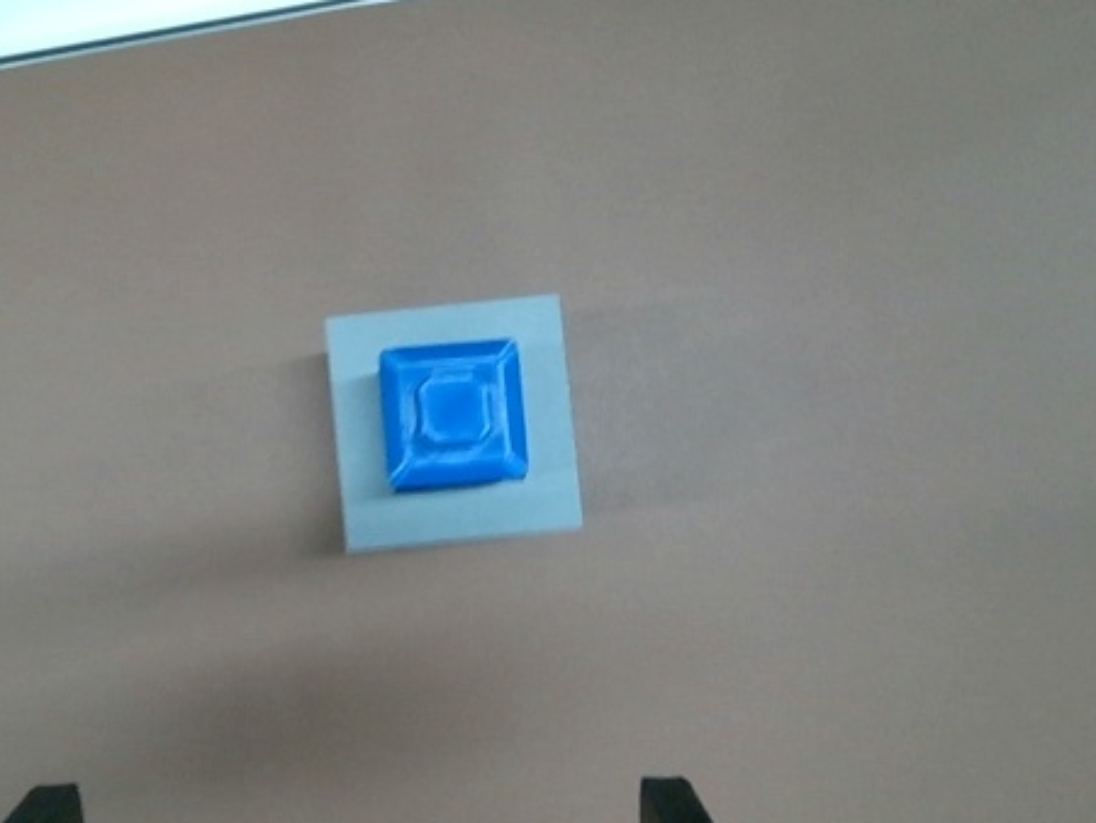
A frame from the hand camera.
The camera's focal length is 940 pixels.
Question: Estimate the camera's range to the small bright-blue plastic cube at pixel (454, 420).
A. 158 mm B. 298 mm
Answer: B. 298 mm

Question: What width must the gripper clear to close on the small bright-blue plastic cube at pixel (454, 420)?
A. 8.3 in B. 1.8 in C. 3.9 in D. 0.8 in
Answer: B. 1.8 in

